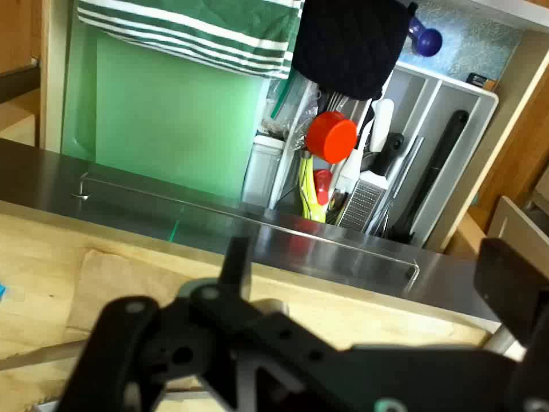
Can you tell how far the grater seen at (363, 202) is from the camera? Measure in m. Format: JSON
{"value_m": 0.866}
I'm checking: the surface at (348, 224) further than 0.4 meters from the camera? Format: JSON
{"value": true}
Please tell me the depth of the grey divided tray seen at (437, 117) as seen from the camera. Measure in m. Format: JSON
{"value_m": 0.784}
